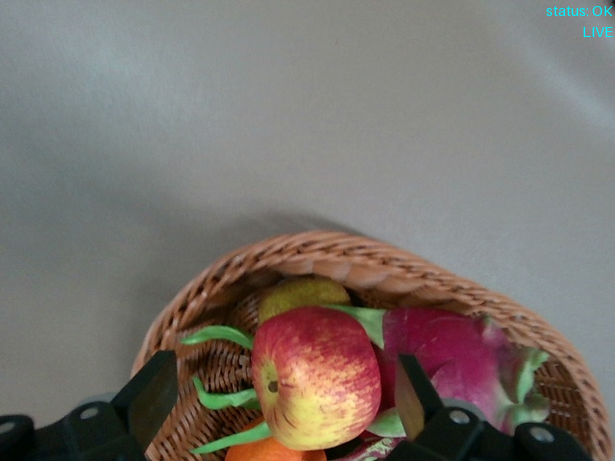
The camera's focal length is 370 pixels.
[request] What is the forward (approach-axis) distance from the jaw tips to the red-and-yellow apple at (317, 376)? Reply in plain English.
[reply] 0.007 m more.
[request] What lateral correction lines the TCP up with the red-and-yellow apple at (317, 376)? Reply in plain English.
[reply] I'd say 0.014 m right.
